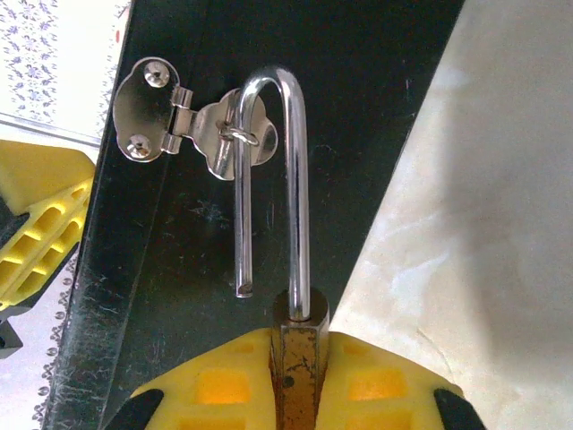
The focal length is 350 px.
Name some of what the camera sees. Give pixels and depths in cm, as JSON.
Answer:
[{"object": "shiny metal hasp", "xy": [180, 121], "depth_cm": 9.4}, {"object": "tiny brass-gold padlock", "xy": [300, 336], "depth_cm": 7.3}, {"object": "box", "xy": [358, 107], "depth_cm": 10.4}]

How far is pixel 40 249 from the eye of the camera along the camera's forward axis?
0.133m

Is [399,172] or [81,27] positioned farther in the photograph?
[81,27]

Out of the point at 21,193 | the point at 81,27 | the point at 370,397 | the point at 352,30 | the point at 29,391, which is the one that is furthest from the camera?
the point at 29,391

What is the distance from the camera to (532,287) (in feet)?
0.249

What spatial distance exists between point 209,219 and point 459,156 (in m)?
0.074

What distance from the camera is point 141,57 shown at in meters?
0.090

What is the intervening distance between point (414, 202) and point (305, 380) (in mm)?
63

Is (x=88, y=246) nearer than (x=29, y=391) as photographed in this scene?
Yes

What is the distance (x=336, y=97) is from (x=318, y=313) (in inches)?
2.43

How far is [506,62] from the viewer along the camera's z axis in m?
0.090

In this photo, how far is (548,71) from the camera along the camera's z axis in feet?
0.266

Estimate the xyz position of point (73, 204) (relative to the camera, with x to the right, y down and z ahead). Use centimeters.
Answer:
(-8.4, -0.6, 13.7)

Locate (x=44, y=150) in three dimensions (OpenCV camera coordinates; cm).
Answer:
(-9.3, -2.6, 13.4)

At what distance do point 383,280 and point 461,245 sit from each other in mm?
29

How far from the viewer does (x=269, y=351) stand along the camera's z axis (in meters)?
0.081

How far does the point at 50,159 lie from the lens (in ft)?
0.437

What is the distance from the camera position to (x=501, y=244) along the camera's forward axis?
8.3 centimetres
